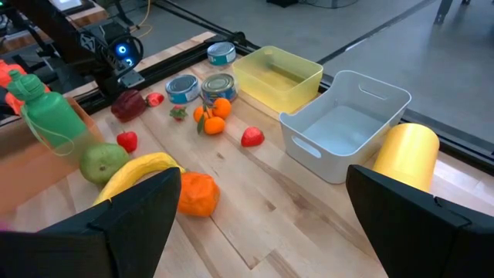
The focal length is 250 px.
Where should a robot be, right or left of the yellow bottle near (405, 162), to pull it away from the side edge of the picture it's nearest? left
With pixel x growing to the right, is the x of the orange fruit near (221, 105) minus the x of the yellow bottle near (405, 162) negative or positive? negative
Would a camera move just long enough to touch the orange fruit near (221, 105) be too short to touch the yellow bottle near (405, 162)? no
To push the white-looking bin near (335, 130) off the nearer of the photo's left and right edges, which side of it do I poke, right or left? left
